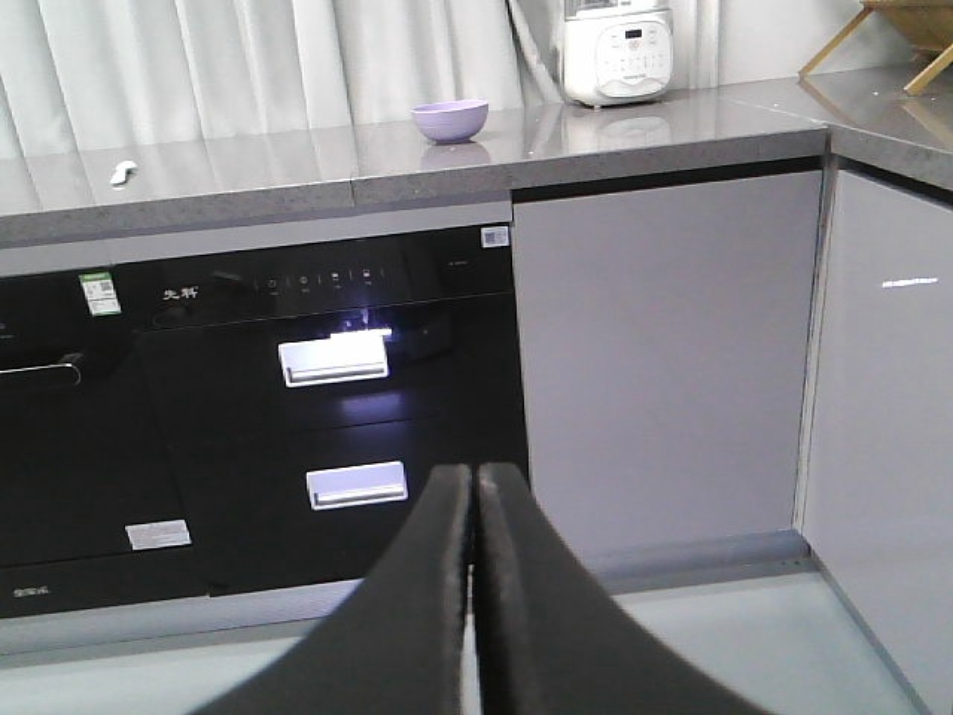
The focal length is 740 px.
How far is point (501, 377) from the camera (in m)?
1.240
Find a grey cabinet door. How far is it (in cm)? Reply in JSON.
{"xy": [663, 359], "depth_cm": 119.6}
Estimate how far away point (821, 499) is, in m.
1.232
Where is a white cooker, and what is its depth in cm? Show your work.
Location: (618, 51)
Opposite edges: (559, 54), (673, 54)
Apparent span = 673 - 559 = 114 px
True span ≈ 23.6 cm
Depth = focal length · true span / apparent span = 740 · 23.6 / 114 = 153.2 cm
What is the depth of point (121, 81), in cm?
159.7
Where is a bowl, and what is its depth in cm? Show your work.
Location: (450, 121)
Opposite edges: (416, 122), (484, 122)
Apparent span = 484 - 416 = 68 px
True span ≈ 11.3 cm
Depth = focal length · true span / apparent span = 740 · 11.3 / 68 = 123.0 cm
